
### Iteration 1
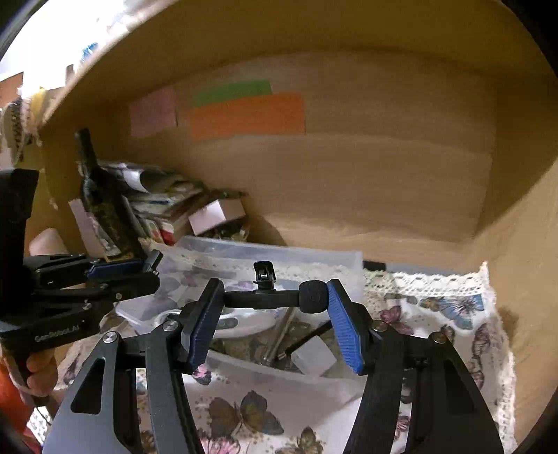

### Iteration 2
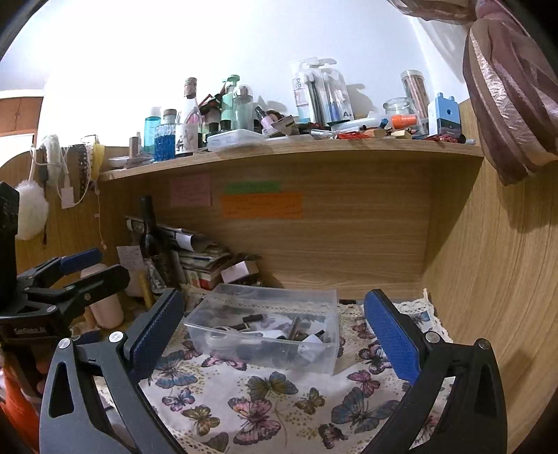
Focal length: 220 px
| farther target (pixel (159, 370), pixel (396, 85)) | pixel (396, 85) |
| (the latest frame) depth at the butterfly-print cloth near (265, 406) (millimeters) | 234 |
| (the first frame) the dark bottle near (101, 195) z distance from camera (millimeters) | 256 |
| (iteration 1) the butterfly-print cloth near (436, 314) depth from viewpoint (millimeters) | 219 |
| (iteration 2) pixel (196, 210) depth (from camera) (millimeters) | 578 |
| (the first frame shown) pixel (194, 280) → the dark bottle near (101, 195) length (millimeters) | 210 |
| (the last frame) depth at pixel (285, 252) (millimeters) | 539 |
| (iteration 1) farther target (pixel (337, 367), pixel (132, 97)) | pixel (132, 97) |
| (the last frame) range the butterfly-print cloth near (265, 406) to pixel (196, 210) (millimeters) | 506 |
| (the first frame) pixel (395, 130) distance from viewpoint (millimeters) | 244 |
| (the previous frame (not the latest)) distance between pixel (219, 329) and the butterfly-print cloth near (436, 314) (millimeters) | 287 |
